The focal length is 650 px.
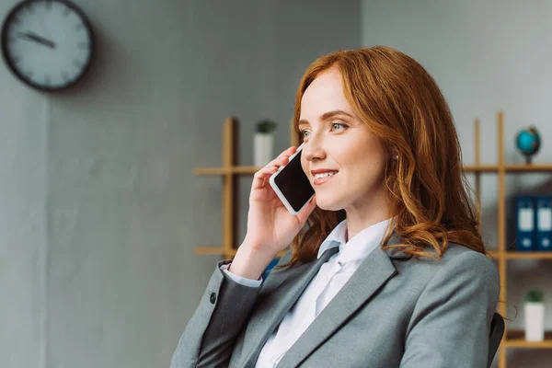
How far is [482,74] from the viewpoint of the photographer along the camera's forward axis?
392 cm

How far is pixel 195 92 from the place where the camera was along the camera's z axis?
12.4ft

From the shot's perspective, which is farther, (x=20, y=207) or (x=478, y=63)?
(x=478, y=63)

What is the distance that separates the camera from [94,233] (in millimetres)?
3465

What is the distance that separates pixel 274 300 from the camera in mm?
1469

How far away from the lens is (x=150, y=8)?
371cm

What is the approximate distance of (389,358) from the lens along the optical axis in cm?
115

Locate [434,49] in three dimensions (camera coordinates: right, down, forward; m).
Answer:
(0.99, -0.84, 4.04)

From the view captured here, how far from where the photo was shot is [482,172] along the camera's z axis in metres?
3.85

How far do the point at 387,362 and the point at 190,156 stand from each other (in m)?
2.75

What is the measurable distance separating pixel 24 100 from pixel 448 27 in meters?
2.52

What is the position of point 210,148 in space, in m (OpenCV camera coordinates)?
(-0.39, -0.21, 3.83)

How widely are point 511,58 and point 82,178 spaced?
2575mm

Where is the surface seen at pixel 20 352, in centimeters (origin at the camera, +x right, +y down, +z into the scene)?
(-128, 85, 325)

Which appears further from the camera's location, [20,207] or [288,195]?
[20,207]

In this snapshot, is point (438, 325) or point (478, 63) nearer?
point (438, 325)

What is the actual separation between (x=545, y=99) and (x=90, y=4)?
8.68ft

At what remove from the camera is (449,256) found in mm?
1193

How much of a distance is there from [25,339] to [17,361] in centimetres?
11

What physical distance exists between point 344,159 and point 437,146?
0.61 ft

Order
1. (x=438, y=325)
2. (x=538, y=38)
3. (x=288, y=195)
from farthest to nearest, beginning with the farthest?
1. (x=538, y=38)
2. (x=288, y=195)
3. (x=438, y=325)

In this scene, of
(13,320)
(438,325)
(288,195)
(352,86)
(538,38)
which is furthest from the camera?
(538,38)

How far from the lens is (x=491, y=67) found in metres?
3.91
